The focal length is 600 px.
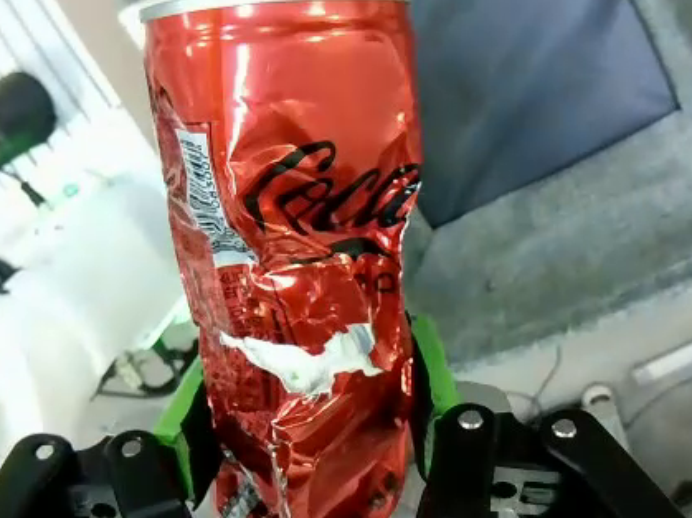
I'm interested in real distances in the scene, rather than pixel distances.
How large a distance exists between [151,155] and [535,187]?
1.141ft

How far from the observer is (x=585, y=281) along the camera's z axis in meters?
0.287

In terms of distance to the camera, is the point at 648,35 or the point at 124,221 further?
the point at 124,221

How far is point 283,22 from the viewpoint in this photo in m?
0.083

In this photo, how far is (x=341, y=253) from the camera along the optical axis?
101 millimetres

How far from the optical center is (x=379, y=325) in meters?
0.111

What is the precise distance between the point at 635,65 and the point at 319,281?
0.267m

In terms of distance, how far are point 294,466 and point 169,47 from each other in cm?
8.1

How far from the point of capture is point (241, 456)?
120 mm

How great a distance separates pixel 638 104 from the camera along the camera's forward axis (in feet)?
0.973

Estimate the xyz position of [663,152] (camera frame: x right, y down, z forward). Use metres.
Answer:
(0.171, -0.054, 0.290)

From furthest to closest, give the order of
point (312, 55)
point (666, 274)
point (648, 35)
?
point (648, 35), point (666, 274), point (312, 55)

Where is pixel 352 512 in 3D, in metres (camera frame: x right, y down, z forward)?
(0.002, 0.057, 0.127)

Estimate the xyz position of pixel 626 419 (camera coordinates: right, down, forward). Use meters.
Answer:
(0.776, 0.448, 1.505)

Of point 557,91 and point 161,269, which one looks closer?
point 557,91

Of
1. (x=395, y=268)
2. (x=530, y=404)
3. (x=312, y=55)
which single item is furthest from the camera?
(x=530, y=404)

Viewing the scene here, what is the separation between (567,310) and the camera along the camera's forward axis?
0.279 metres

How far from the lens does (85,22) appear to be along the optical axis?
0.330 m

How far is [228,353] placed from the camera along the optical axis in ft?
0.359

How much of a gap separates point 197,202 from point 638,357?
1529mm

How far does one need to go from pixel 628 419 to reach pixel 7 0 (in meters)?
1.664

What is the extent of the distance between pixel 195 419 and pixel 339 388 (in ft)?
0.105

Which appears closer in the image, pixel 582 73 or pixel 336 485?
pixel 336 485
